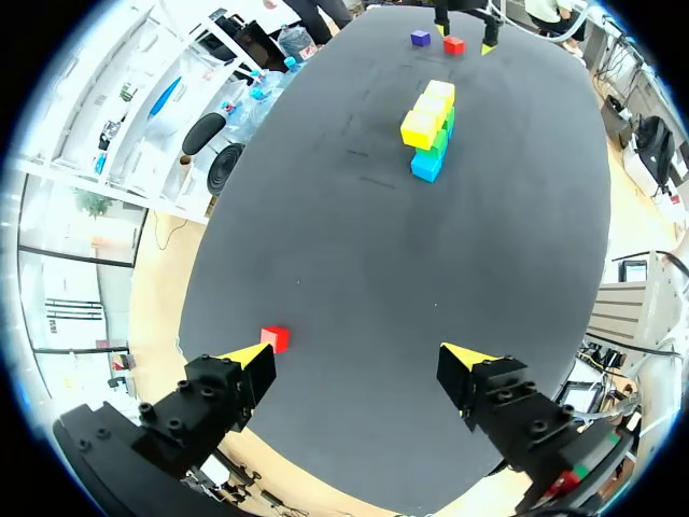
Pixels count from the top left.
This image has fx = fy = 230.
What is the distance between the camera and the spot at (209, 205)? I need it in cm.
around 135.4 centimeters

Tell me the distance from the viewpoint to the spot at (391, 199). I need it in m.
around 0.288 meters

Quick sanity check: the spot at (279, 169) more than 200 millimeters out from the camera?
yep

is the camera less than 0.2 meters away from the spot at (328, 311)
nope

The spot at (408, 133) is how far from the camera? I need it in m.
around 0.203 meters

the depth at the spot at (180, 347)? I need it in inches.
around 15.7 inches

